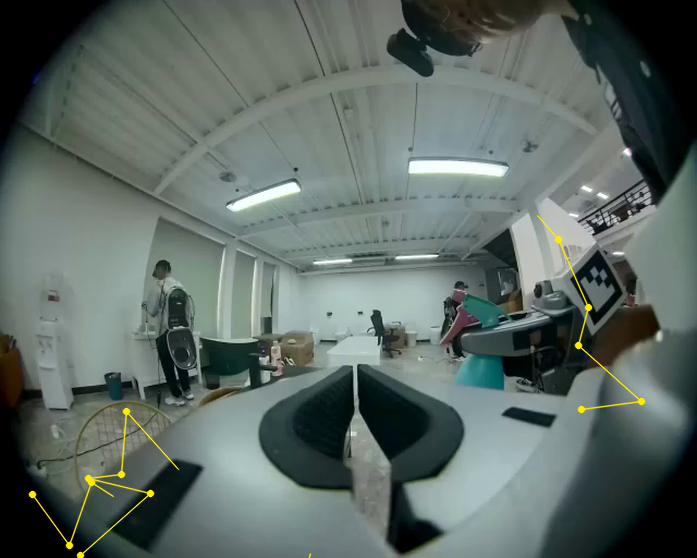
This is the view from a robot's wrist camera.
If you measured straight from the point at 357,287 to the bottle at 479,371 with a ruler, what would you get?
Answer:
5.05 metres
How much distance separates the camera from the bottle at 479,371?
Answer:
0.14 metres
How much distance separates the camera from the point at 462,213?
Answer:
2.69 metres
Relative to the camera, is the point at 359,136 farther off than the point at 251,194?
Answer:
nope
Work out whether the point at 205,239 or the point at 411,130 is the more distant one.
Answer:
the point at 205,239
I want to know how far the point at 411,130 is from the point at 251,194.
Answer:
1.98 metres
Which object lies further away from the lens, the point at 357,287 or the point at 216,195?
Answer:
the point at 357,287
